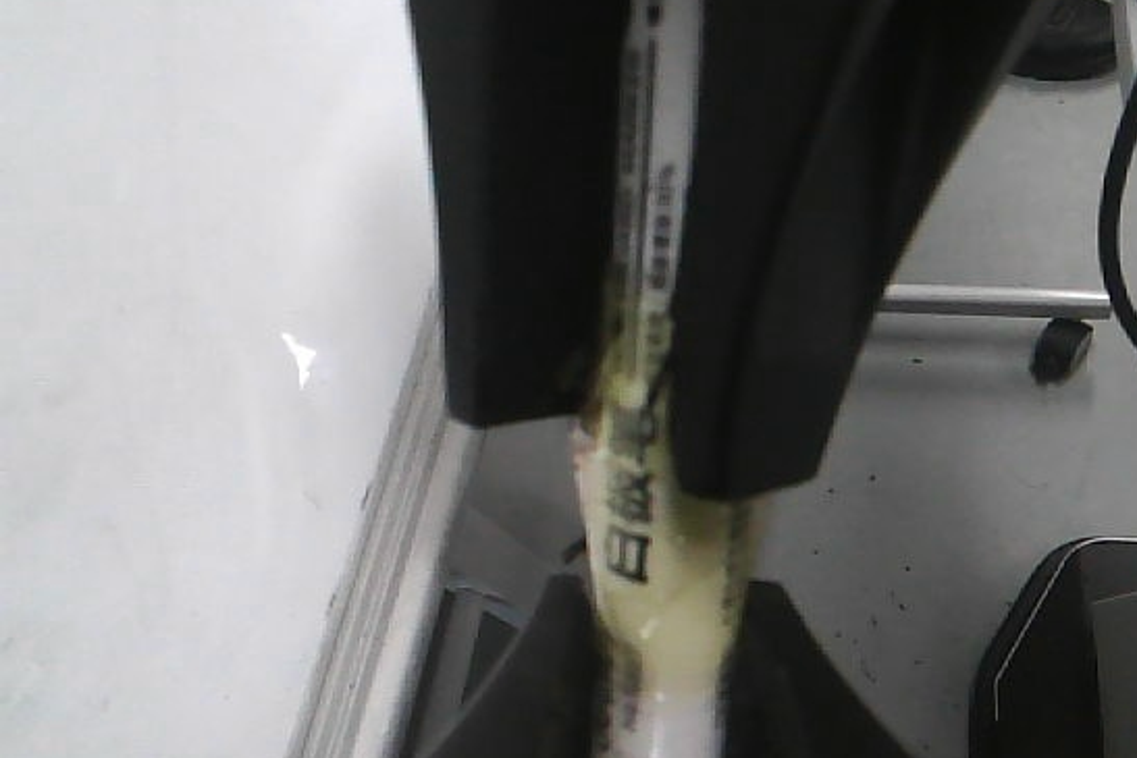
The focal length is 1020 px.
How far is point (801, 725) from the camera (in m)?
0.08
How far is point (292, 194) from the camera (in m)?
0.21
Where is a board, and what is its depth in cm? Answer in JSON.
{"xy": [169, 322], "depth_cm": 19.6}
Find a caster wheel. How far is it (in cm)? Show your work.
Pixel: (1061, 347)
Endpoints: (1050, 382), (1070, 321)
Span in the image = √((1070 − 1050)² + (382 − 321)²) = 64 px
True span ≈ 6.1 cm
Distance from the camera = focal length × true span ÷ span in the image = 1020 × 6.1 ÷ 64 = 97.2 cm
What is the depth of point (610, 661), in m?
0.10
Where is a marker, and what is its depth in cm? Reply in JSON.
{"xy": [641, 532], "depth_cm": 9.0}
